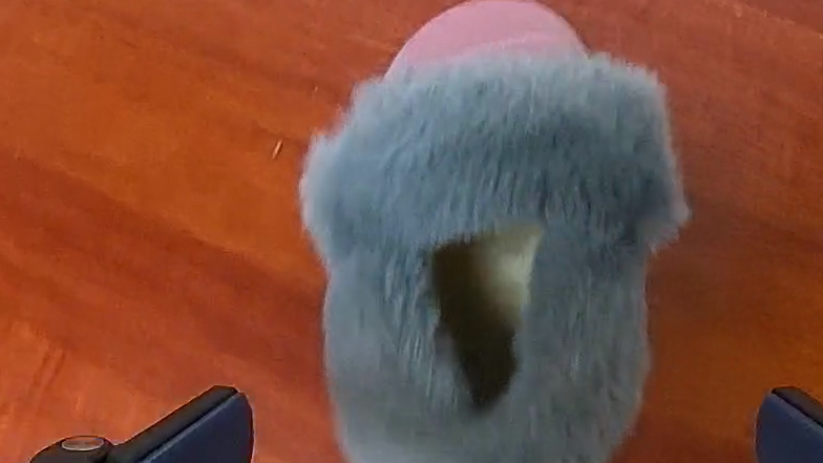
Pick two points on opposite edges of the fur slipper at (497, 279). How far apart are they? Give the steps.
Real size ≈ 7.7 cm
Edges: (324, 306), (649, 257)
Size in the image = √((649 - 324)² + (306 - 257)²) = 329 px
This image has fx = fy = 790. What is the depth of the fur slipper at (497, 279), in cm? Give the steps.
Depth = focal length × real size / size in the image = 790 × 7.7 / 329 = 18.5 cm
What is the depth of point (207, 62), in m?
0.297
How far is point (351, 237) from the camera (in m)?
0.180
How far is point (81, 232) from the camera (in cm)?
26.4
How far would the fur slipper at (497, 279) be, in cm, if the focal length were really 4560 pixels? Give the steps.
Depth = focal length × real size / size in the image = 4560 × 7.7 / 329 = 106.7 cm
